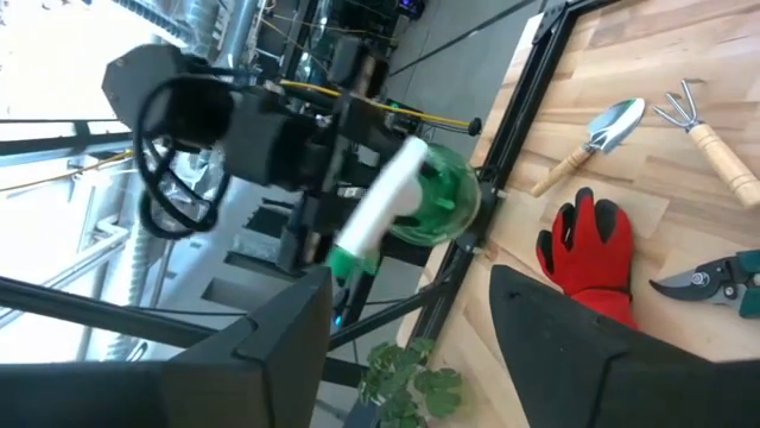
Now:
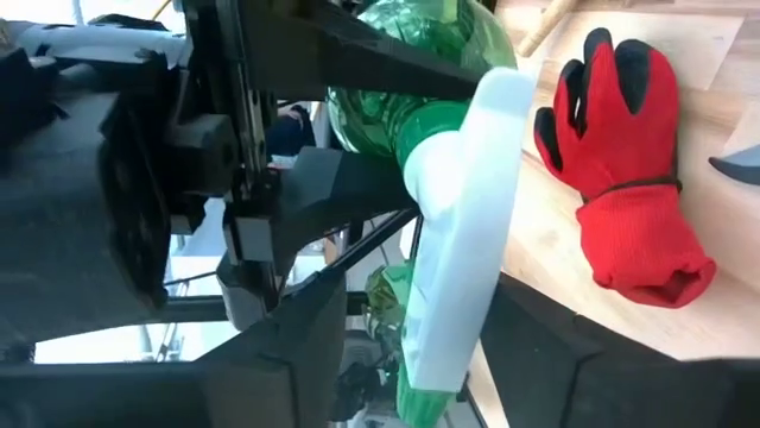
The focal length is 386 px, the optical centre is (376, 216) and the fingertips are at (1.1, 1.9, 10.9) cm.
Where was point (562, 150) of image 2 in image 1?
[554, 258]
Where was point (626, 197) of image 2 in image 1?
[594, 295]
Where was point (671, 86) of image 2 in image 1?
[628, 232]
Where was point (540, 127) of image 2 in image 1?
[541, 243]
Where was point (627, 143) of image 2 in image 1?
[599, 261]
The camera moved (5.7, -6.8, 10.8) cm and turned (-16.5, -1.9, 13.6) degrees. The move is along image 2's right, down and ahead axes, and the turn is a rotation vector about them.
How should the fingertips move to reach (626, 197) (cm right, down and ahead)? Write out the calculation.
Match in image 1: (594, 295)
Lens distortion: small
Without the rotation = (594, 295) rotated by (16.5, 1.9, -13.6) degrees = (611, 128)
Disparity in y = 128 - 197 = -69 px
Pixels from centre = 128 - 216 = -88 px
Depth = (focal length * move down - pixels from centre * move ahead) / disparity = (386 * (-6.8) - (-88) * 10.8) / (-69) = (-2624.8 - (-950.4)) / (-69) = -1674.4 / (-69) = 24.3 cm
Right of the camera: about 16.0 cm
Down from the camera: about -1.2 cm
Offset = (right, down, depth) - fingertips = (16.0, -1.2, 24.3) - (1.1, 1.9, 10.9) = (14.9, -3.1, 13.4) cm
Between the fingers? no
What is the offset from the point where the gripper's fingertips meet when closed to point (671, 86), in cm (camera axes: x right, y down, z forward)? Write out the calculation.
Match in image 1: (628, 232)
Lens distortion: small
Without the rotation = (628, 232) rotated by (16.5, 1.9, -13.6) degrees = (644, 52)
Disparity in y = 52 - 86 = -34 px
Pixels from centre = 52 - 216 = -164 px
Depth = (focal length * move down - pixels from centre * move ahead) / disparity = (386 * (-6.8) - (-164) * 10.8) / (-34) = (-2624.8 - (-1771.2)) / (-34) = -853.6 / (-34) = 25.1 cm
Right of the camera: about 19.5 cm
Down from the camera: about -8.6 cm
Offset = (right, down, depth) - fingertips = (19.5, -8.6, 25.1) - (1.1, 1.9, 10.9) = (18.4, -10.5, 14.2) cm
Between the fingers? no
